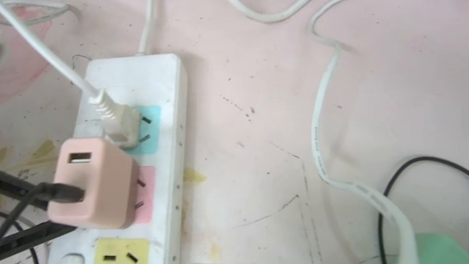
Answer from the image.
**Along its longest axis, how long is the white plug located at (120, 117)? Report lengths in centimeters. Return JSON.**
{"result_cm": 4.0}

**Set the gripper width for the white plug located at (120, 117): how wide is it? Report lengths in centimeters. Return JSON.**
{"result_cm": 2.5}

